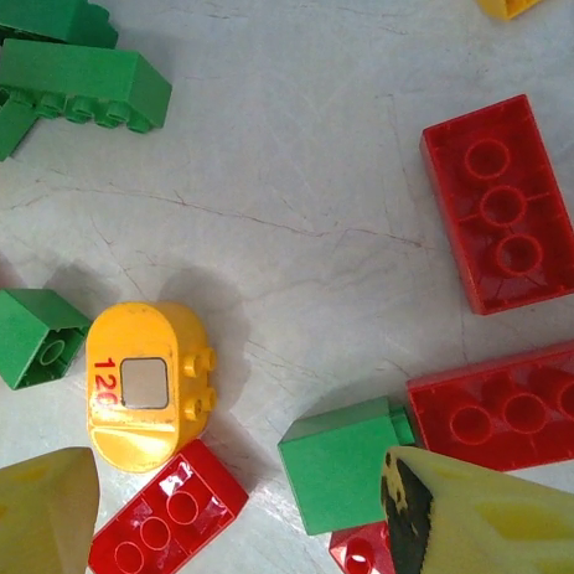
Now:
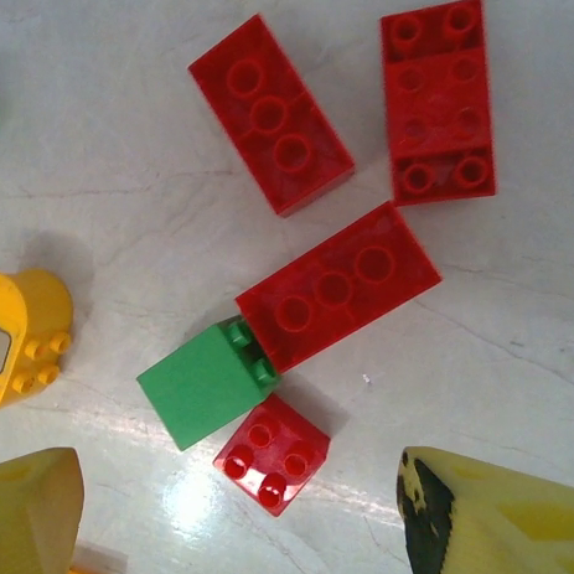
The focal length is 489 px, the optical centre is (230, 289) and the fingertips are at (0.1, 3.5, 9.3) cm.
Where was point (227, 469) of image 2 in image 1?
[346, 563]
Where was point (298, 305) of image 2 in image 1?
[478, 417]
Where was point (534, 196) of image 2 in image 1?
out of view
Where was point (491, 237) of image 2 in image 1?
out of view
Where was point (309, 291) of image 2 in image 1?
[495, 406]
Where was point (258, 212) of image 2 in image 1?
[440, 296]
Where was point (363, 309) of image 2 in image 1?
[553, 445]
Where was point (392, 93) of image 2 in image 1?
out of view
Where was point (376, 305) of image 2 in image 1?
[569, 445]
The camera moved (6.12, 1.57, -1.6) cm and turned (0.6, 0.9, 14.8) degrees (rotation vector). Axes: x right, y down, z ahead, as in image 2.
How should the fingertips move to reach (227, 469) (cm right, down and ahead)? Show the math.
In image 1: (346, 563)
Lens distortion: small
Corrected for the turn = (346, 563) rotated by (-0.6, -0.9, -14.8) degrees = (405, 531)
Parallax in x = 405 - 227 = 178 px
Pixels from centre = 405 - 230 = 175 px
Depth = (focal length · move right - pixels from centre · move ahead) / parallax = (489 · 6.12 - 175 · (-1.6)) / 178 = (2992.68 - (-280)) / 178 = 3272.68 / 178 = 18.4 cm
Right of the camera = (x - centre x) · depth / focal length = (227 - 230) · 18.4 / 489 = -0.1 cm
Down from the camera = (y - centre y) · depth / focal length = (469 - 289) · 18.4 / 489 = 6.8 cm
From the fingertips = (right, down, depth) - fingertips = (-0.1, 6.8, 18.4) - (0.1, 3.5, 9.3) = (-0.2, 3.3, 9.1) cm
Between the fingers? no
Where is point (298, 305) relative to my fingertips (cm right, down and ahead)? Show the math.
In image 1: (478, 417)
Lens distortion: small
Corrected for the turn = (478, 417) rotated by (-0.6, -0.9, -14.8) degrees = (494, 355)
Parallax in x = 494 - 298 = 196 px
Pixels from centre = 494 - 230 = 264 px
Depth = (focal length · move right - pixels from centre · move ahead) / parallax = (489 · 6.12 - 264 · (-1.6)) / 196 = (2992.68 - (-422.4)) / 196 = 3415.08 / 196 = 17.4 cm
Right of the camera = (x - centre x) · depth / focal length = (298 - 230) · 17.4 / 489 = 2.4 cm
Down from the camera = (y - centre y) · depth / focal length = (305 - 289) · 17.4 / 489 = 0.6 cm
From the fingertips = (right, down, depth) - fingertips = (2.4, 0.6, 17.4) - (0.1, 3.5, 9.3) = (2.3, -2.9, 8.1) cm
Between the fingers? no
